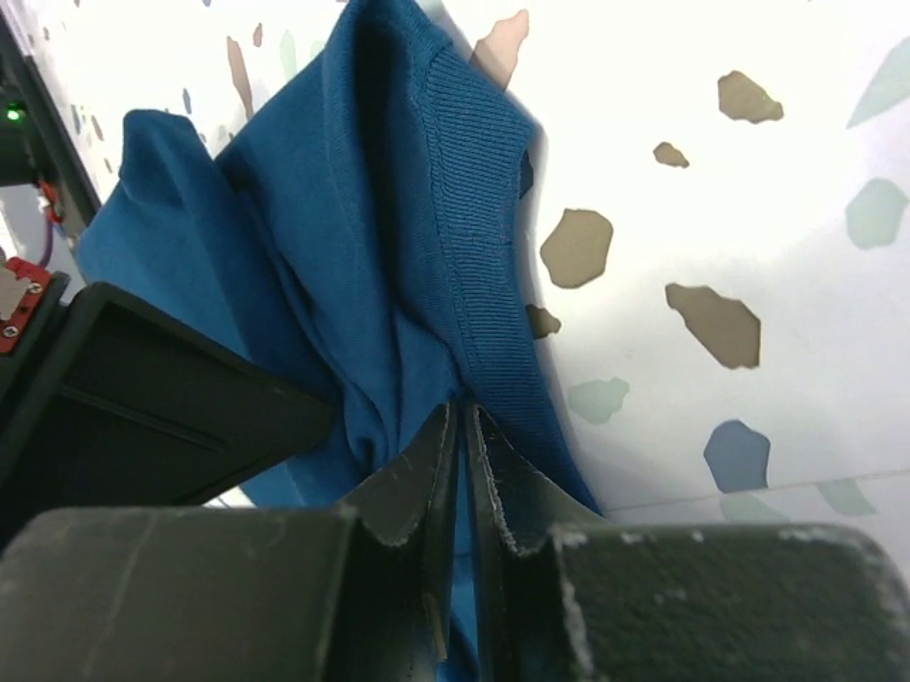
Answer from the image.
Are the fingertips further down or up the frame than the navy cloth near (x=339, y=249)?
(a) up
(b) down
b
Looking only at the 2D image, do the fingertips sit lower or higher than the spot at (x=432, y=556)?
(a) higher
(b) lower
a
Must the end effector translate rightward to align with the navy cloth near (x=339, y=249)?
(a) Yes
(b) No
b
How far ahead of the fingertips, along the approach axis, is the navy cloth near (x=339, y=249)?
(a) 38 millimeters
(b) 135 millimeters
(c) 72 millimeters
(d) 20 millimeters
a
